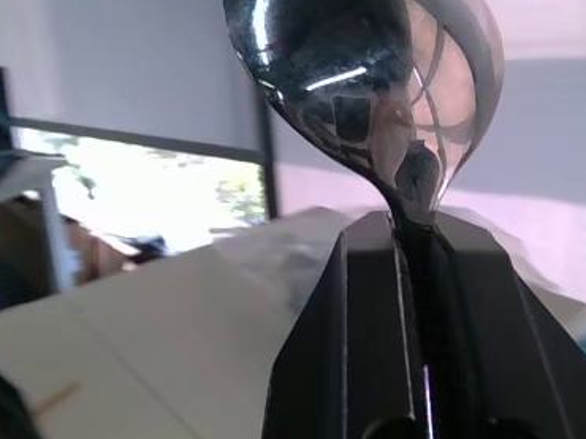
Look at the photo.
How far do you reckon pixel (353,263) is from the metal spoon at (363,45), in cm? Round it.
roughly 3 centimetres
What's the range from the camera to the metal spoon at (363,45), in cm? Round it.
roughly 9 centimetres
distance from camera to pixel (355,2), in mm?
roughly 92 millimetres
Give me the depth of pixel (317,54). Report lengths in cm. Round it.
roughly 9 centimetres
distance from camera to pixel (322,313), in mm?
roughly 74 millimetres
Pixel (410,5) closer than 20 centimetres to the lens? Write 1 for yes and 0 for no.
1
